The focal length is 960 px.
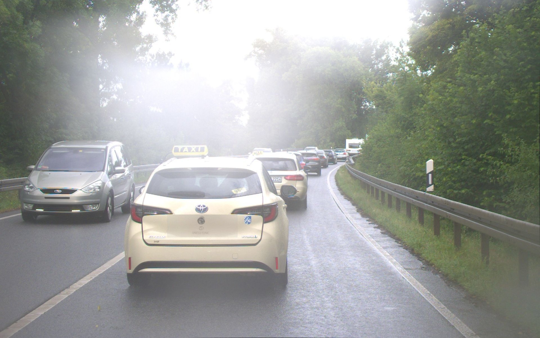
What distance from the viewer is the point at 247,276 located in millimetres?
9446

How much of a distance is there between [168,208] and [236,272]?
0.93 meters

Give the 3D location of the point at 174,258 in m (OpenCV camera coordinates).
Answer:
(-0.92, 0.90, 9.47)

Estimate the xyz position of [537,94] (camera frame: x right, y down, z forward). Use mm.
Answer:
(4681, -1217, 16728)

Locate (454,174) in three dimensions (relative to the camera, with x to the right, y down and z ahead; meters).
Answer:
(3.63, 0.17, 18.72)

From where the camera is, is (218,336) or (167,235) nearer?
(218,336)

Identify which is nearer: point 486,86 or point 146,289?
point 146,289

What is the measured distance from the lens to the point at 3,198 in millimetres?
25819

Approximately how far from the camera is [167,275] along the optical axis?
9.49 meters

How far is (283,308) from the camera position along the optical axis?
9376 millimetres

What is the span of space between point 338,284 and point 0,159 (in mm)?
22886

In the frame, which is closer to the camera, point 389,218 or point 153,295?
point 153,295

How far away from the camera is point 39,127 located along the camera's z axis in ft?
124

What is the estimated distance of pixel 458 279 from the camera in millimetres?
11172

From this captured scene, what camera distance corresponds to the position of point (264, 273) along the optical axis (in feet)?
32.1

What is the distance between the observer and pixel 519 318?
27.8 ft

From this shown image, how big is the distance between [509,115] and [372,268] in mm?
6554

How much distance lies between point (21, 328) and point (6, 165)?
79.5 ft

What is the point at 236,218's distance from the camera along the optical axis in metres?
9.51

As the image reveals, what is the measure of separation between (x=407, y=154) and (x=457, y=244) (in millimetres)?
13987

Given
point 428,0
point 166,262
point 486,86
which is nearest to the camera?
point 166,262

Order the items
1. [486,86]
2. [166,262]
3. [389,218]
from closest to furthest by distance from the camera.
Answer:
1. [166,262]
2. [486,86]
3. [389,218]

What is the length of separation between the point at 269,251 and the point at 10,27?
24689 mm
